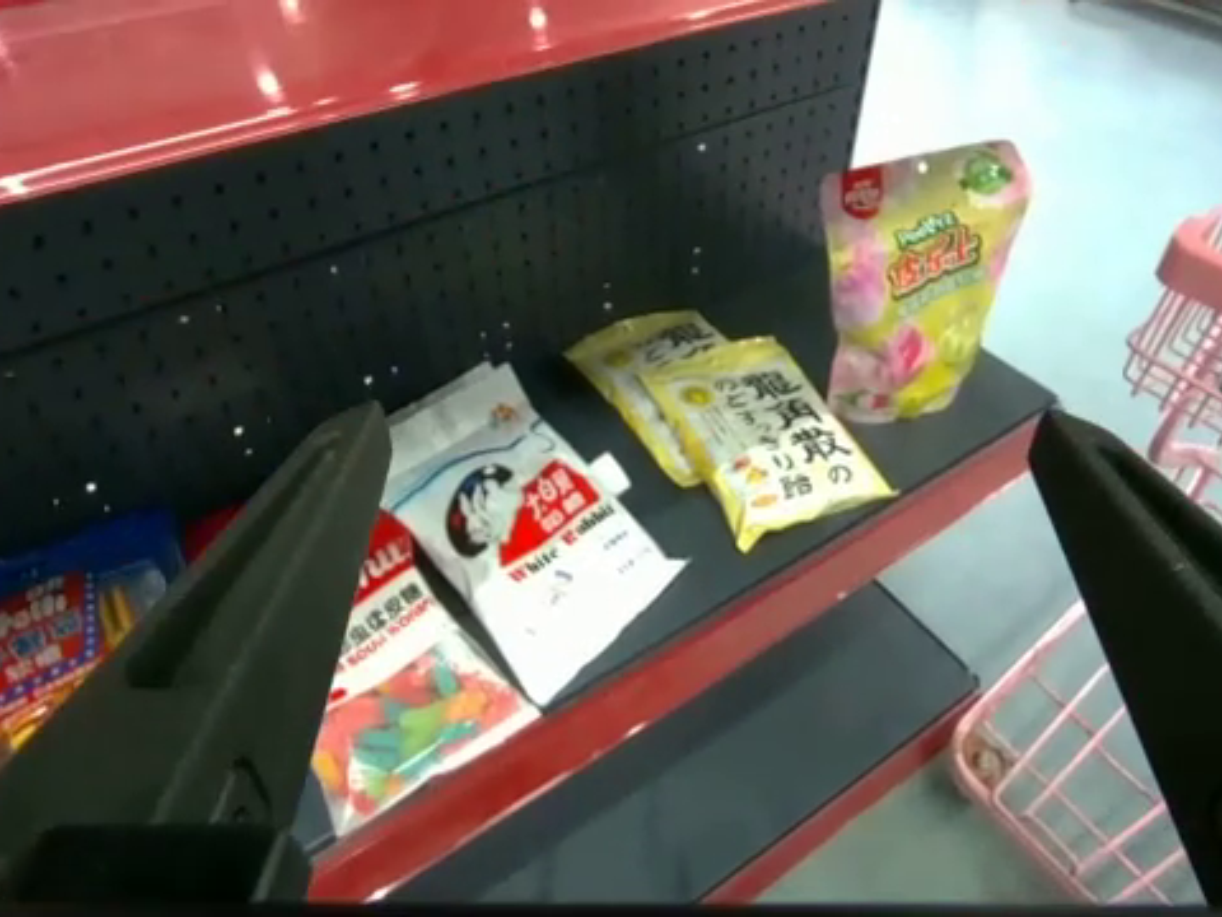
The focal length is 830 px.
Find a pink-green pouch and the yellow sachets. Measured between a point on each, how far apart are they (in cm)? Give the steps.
Pink-green pouch: at (930, 255), depth ~ 58.9 cm
Yellow sachets: at (770, 436), depth ~ 60.9 cm
Offset across the image ~ 17.2 cm
Depth offset = 60.9 - 58.9 = 2.0 cm
Straight-line distance = sqrt(offset across the image**2 + depth offset**2) = sqrt(17.2**2 + 2.0**2) = 17.3 cm
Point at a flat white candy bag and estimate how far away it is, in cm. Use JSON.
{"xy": [528, 520], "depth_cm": 53.4}
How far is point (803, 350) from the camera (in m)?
0.71
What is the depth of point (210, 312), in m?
0.52
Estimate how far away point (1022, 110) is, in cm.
231.0
